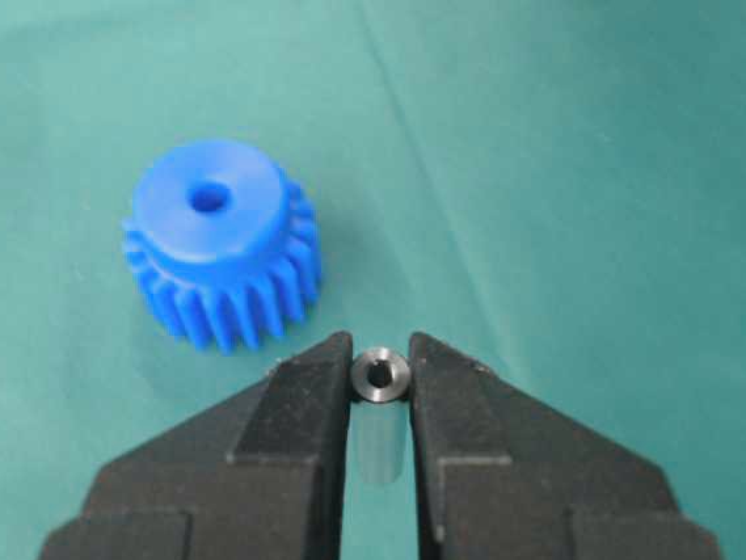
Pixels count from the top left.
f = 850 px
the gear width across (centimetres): 6.3
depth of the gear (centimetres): 26.3
